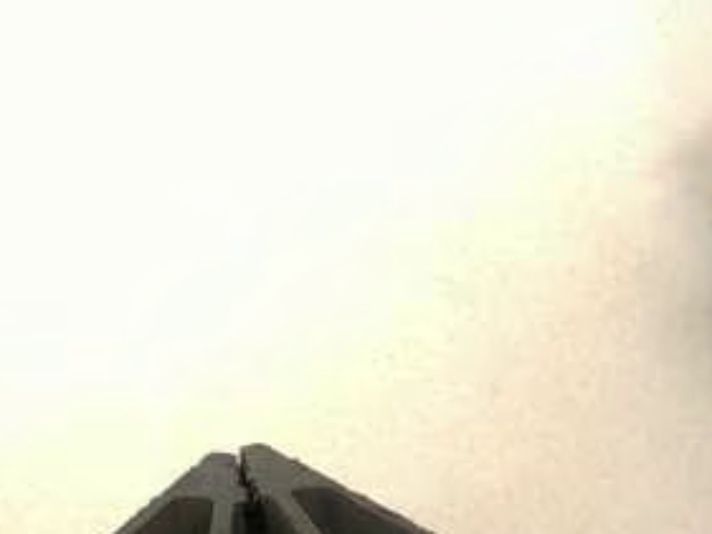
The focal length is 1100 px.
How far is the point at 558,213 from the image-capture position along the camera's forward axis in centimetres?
48.4

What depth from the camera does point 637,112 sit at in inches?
19.97

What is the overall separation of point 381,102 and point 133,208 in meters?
0.12

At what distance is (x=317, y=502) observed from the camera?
0.384 feet

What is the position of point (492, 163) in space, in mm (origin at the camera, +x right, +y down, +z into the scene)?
(56, -44, 491)

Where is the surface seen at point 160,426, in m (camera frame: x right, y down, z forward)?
(-0.078, 0.064, 0.430)

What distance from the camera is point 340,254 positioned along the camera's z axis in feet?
1.53

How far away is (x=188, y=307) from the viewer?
17.76 inches

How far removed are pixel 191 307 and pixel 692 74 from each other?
0.24 meters

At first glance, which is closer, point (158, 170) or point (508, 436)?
point (508, 436)

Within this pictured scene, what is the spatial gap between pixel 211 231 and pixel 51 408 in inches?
3.99

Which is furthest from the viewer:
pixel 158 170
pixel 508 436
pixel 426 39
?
pixel 426 39

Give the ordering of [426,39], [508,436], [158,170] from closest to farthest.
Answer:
[508,436] < [158,170] < [426,39]

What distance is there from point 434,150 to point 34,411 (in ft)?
0.67

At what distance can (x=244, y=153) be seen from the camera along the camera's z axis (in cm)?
48.3

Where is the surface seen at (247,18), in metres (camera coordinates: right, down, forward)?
(-0.052, -0.115, 0.511)

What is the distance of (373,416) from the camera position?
17.32 inches

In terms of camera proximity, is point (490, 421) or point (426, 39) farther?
point (426, 39)

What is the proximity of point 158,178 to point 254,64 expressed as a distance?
0.07 meters

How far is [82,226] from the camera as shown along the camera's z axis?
461 mm

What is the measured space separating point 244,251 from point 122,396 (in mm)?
80

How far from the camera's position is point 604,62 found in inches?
20.35
